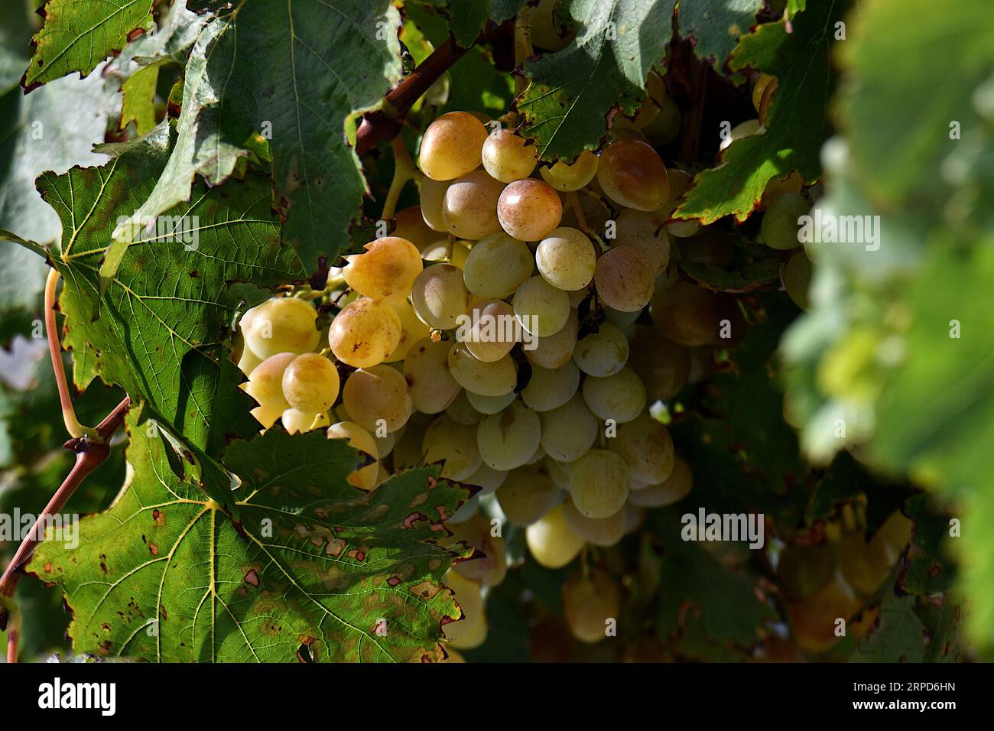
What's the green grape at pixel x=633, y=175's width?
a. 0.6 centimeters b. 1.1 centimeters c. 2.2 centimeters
c.
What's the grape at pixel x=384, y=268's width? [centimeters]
1.8 centimeters
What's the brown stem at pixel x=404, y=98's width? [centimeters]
0.7 centimeters
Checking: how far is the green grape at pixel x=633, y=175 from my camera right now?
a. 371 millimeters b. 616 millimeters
a.
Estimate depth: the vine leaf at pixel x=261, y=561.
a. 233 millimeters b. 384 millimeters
b.
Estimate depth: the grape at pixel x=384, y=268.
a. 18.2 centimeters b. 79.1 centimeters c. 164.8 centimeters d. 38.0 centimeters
d.
